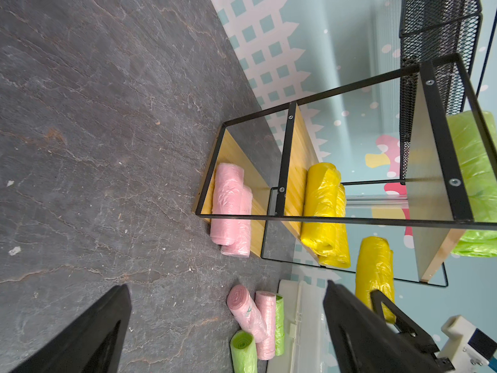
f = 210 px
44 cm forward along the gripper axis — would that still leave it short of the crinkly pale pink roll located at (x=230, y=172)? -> no
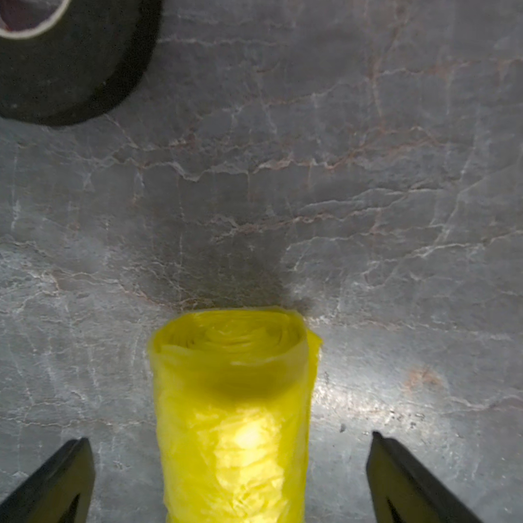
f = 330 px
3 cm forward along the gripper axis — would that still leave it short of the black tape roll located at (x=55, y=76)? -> yes
